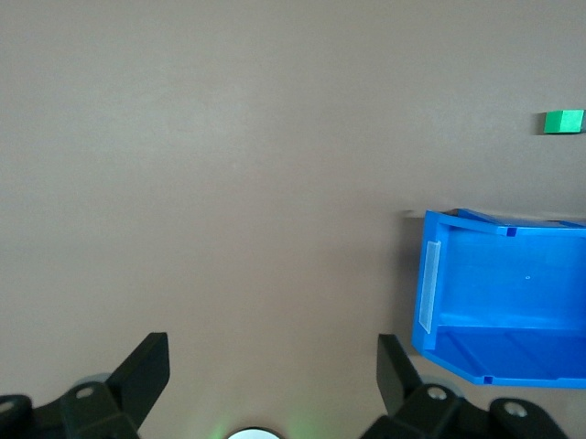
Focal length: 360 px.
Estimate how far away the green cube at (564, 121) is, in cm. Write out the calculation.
Real size ≈ 3.6 cm
Edge pixels: (564, 110), (565, 132)
Size in pixels = sqrt((565 - 564)^2 + (132 - 110)^2) = 22 px
Distance from the camera = focal length * real size / size in pixels = 360 * 3.6 / 22 = 58.9 cm
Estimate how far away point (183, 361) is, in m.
0.68
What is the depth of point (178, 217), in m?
0.63
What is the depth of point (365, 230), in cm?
62.6
